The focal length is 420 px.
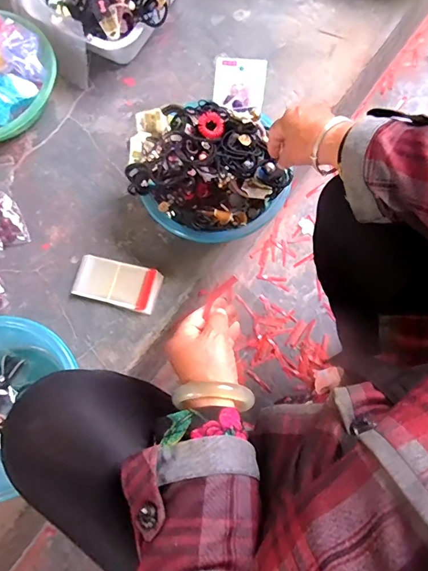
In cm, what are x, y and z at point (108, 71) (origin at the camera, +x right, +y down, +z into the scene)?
(-18.5, -37.8, 75.0)

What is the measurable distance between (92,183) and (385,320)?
0.517m

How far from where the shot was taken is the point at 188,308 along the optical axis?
0.682m

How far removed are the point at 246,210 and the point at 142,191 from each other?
5.91 inches

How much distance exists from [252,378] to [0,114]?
60.7cm

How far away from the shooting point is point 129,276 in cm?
66.0

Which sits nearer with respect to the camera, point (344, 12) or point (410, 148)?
point (410, 148)

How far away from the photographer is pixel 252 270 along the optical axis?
84.3 cm

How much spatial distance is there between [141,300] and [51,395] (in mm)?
270

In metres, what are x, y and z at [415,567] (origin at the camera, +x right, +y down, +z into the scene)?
(0.090, 0.126, 0.183)

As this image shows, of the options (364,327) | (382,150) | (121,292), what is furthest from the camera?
(121,292)

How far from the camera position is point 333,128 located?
42.7cm

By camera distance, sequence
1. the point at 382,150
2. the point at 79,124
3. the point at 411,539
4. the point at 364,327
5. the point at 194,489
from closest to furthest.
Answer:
the point at 411,539
the point at 194,489
the point at 382,150
the point at 364,327
the point at 79,124

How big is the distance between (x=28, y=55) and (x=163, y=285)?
1.344ft

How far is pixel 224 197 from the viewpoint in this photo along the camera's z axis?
0.602 metres

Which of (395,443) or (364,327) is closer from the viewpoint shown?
(395,443)

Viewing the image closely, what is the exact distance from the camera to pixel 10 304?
66.0 centimetres

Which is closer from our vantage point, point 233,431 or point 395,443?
point 395,443

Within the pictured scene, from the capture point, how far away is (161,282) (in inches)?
25.91

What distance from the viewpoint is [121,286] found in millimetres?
657

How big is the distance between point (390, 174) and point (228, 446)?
0.278 meters

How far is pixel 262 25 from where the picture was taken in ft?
2.482

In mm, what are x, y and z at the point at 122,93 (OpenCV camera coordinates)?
(-159, -339, 744)
